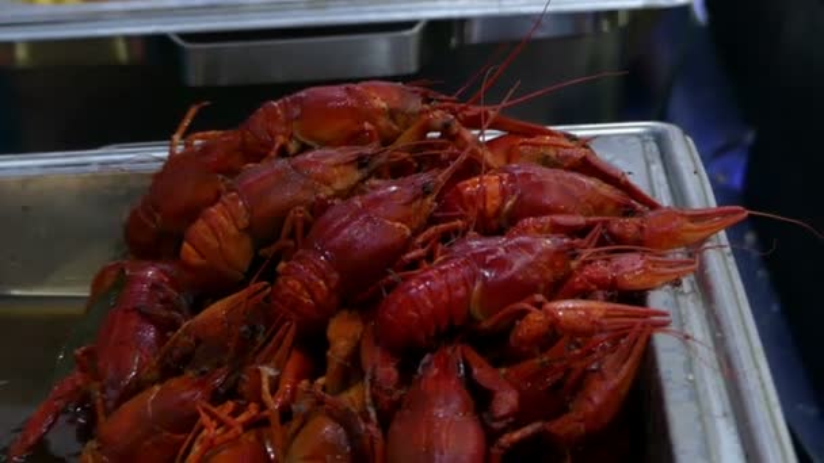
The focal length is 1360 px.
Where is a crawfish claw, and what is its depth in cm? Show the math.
Position in the image: (674, 226)
Endpoints: (609, 234), (746, 217)
Span in the image = sqrt((746 - 609)^2 + (234 - 217)^2) = 138 px
Physical span: about 4.6 cm
Distance from the camera = focal length * physical span / span in the image = 1360 * 4.6 / 138 = 45.3 cm
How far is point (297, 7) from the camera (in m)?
0.65
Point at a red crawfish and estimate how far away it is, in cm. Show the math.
Position in the image: (285, 138)
Endpoints: (130, 215), (541, 126)
Span in the image = sqrt((541 - 130)^2 + (215 - 126)^2) = 421 px
Physical span: about 15.6 cm
Distance from the camera = focal length * physical span / span in the image = 1360 * 15.6 / 421 = 50.4 cm
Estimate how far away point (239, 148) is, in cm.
51.0
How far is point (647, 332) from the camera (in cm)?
42.7
